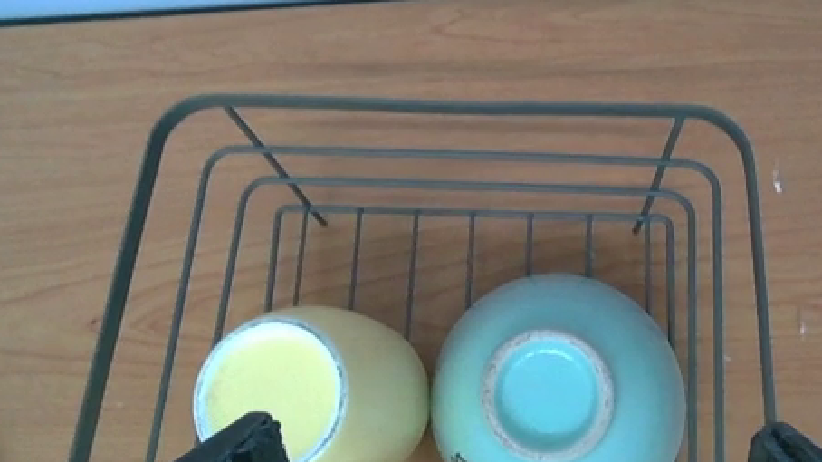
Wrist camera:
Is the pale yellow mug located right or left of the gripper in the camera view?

left

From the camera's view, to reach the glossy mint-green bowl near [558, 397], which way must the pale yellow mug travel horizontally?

right

